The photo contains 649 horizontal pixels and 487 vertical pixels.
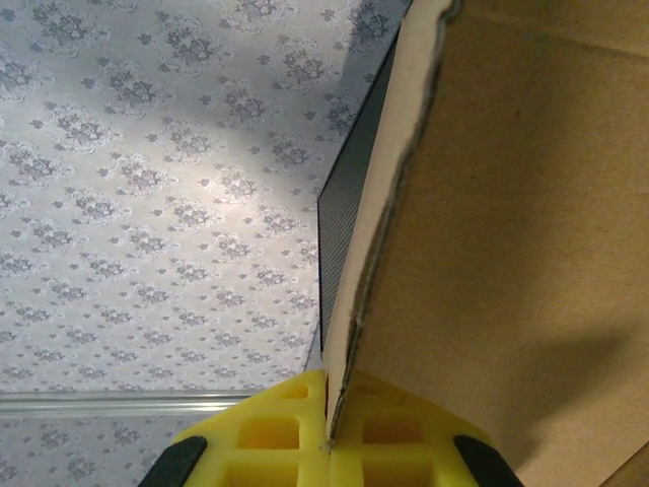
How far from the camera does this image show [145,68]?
449mm

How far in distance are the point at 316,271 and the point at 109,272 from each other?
336mm

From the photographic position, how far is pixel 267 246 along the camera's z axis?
0.64 meters

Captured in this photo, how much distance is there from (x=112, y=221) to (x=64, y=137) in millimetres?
131

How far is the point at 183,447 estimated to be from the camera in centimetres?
6.1

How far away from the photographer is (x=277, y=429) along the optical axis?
2.80 inches

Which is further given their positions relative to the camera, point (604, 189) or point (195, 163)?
point (195, 163)

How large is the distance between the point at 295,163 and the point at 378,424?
500 millimetres

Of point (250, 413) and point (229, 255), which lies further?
point (229, 255)

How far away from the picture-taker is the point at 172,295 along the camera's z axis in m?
0.68

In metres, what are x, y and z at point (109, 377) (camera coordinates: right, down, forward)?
(-0.444, 0.274, 0.803)

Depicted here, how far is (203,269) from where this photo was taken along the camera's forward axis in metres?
0.65

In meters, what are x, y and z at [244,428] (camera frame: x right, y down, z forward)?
(-0.014, 0.032, 0.067)

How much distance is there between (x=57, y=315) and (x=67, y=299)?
0.155 feet

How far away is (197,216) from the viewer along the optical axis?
58.4 cm

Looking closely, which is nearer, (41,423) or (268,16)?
(268,16)

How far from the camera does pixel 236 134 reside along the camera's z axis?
51.2cm
